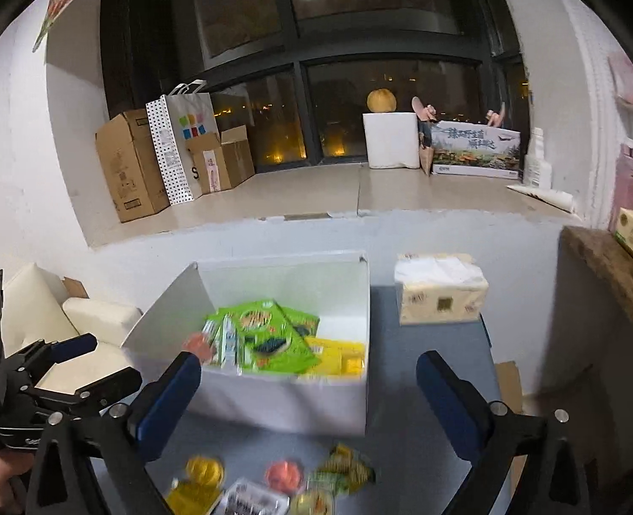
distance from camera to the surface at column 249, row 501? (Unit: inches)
~6.6in
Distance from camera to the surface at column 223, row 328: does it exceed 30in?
no
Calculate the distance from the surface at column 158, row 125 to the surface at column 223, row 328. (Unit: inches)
~29.0in
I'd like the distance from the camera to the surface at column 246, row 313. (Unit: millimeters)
~365mm
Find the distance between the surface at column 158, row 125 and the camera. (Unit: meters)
~0.673m
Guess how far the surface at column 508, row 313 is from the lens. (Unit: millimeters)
~497mm
